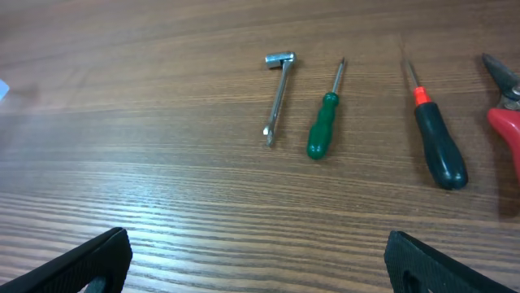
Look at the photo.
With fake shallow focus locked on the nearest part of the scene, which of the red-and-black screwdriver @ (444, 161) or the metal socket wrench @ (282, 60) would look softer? The metal socket wrench
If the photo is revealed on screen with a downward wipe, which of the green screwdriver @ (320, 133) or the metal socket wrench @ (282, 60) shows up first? The metal socket wrench
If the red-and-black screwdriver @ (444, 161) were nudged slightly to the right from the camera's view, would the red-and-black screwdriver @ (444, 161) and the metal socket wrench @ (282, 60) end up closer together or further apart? Further apart
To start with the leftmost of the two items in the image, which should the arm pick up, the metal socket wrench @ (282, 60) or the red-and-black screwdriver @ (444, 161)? The metal socket wrench
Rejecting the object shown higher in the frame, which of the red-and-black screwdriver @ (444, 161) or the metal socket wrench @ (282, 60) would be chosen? The red-and-black screwdriver
